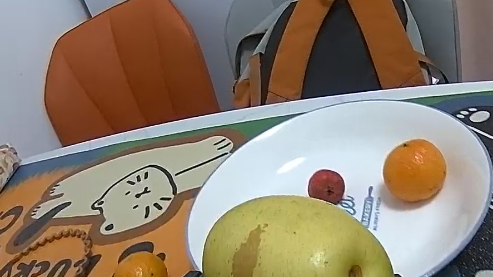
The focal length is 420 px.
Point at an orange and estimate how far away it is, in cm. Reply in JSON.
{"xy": [415, 167], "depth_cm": 26.5}
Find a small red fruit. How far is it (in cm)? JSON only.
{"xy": [325, 185], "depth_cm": 29.7}
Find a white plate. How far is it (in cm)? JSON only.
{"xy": [350, 140], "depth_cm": 34.2}
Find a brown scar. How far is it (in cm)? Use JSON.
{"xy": [245, 260], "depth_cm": 11.6}
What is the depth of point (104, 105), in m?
1.084
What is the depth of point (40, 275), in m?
0.363
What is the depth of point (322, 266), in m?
0.111
